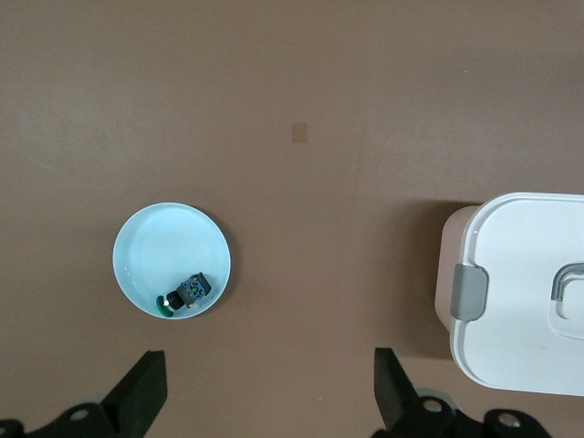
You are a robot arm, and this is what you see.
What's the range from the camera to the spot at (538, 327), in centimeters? 40.5
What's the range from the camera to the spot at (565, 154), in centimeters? 53.3
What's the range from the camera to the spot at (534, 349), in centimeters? 40.7
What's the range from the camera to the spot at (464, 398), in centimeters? 57.9
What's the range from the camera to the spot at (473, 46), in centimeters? 52.1
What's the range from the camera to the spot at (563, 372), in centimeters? 40.9
